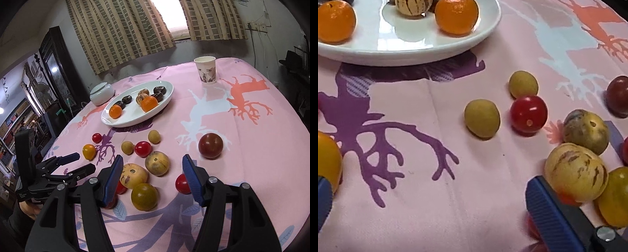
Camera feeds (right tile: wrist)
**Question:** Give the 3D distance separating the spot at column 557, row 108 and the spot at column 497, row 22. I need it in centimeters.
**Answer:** That's roughly 10.3cm.

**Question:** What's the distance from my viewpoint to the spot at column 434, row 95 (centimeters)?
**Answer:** About 21.8cm from the camera.

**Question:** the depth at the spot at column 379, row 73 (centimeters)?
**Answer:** Depth: 22.0cm.

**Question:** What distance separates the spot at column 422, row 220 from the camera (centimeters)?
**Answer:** Its depth is about 15.1cm.

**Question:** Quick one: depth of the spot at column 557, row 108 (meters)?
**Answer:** Its depth is about 0.244m.

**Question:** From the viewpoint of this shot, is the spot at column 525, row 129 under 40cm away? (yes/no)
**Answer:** Yes.

